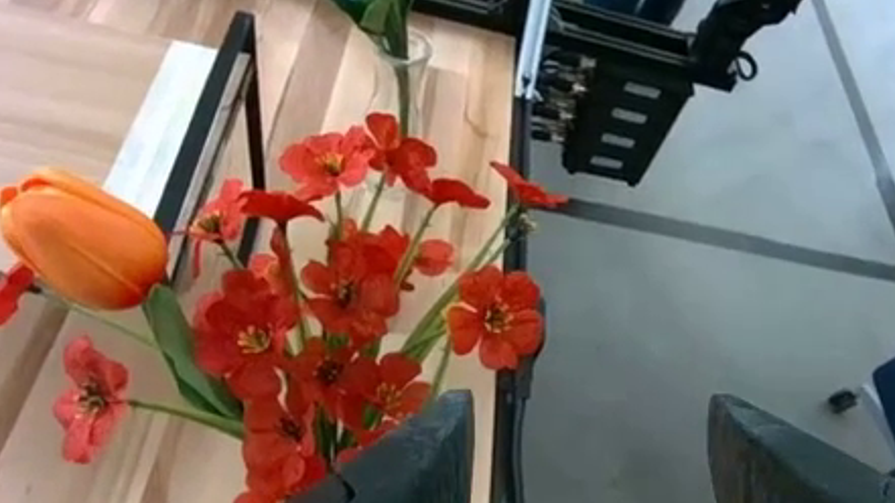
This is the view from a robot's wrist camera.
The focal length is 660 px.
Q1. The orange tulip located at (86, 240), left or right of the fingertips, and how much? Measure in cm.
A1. 14 cm left

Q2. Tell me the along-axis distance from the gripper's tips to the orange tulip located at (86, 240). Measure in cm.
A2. 8 cm

